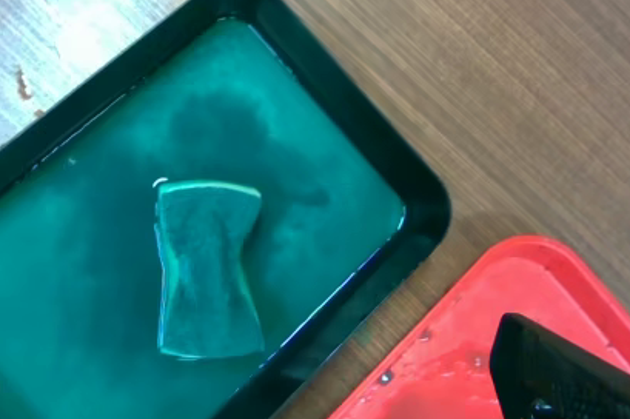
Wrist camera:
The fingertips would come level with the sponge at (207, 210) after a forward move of 15.5 centimetres.
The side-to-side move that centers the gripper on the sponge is 1.9 centimetres left.
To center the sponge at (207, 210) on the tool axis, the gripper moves 1.9 centimetres left and 6.4 centimetres down.
